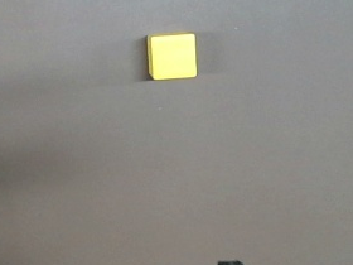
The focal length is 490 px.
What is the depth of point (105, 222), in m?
0.64
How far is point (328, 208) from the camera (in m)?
0.64
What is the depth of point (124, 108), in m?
0.61
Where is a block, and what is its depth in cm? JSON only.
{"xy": [173, 56], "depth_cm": 55.7}
